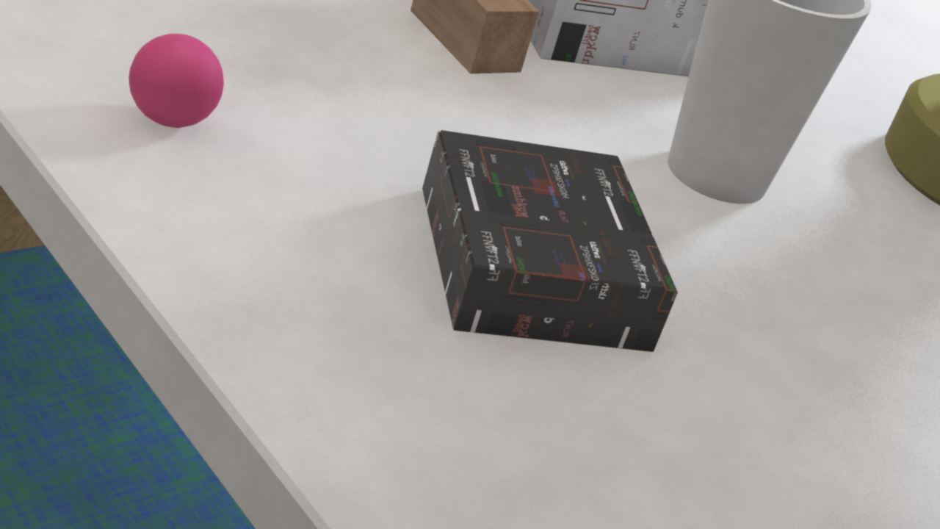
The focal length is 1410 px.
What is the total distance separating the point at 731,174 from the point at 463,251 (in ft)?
0.56

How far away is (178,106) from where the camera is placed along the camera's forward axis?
0.54m

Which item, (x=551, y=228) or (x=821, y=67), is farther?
(x=821, y=67)

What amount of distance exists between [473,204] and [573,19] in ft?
0.68

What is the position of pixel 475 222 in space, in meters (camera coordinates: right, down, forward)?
(0.002, -0.015, 0.499)

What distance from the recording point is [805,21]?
0.56 meters

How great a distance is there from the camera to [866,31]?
0.84 meters

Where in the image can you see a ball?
(176,80)

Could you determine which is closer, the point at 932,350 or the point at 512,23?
the point at 932,350

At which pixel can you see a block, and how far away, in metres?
(481, 31), 0.651 metres

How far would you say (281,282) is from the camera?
1.611 ft

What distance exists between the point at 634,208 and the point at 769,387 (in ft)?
0.28

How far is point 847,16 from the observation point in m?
0.57

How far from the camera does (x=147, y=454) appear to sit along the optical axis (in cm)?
130.6

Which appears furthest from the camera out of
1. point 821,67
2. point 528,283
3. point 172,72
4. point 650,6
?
point 650,6

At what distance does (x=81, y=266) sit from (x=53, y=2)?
0.17 m

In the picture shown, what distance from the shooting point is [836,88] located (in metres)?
0.76

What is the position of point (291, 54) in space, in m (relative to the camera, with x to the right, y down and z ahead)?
(-0.080, -0.094, 0.633)

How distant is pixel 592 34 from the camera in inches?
27.29
